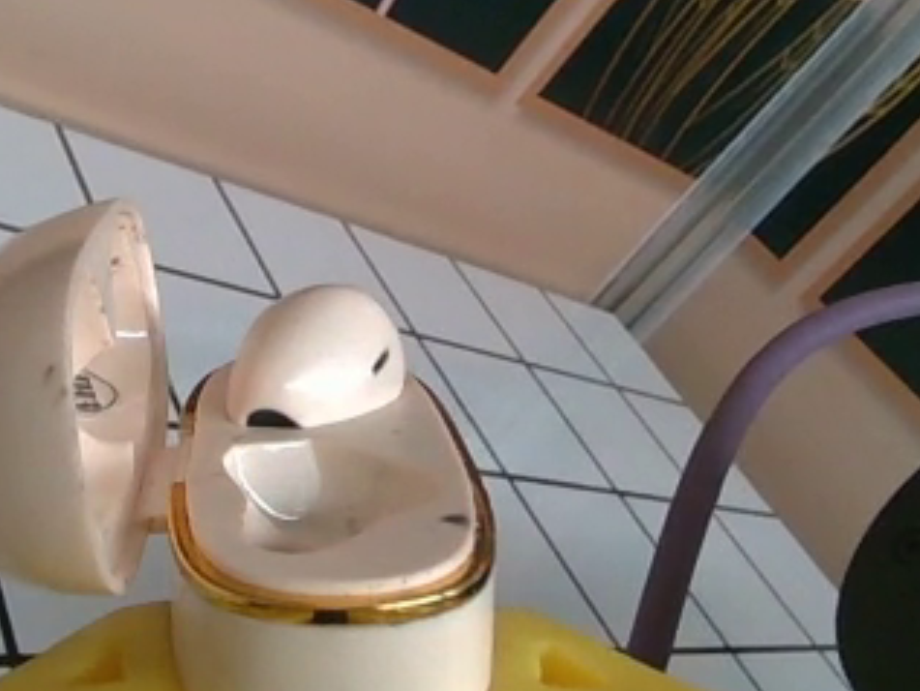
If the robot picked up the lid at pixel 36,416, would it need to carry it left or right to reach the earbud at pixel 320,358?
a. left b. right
b

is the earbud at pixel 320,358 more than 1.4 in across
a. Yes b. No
b

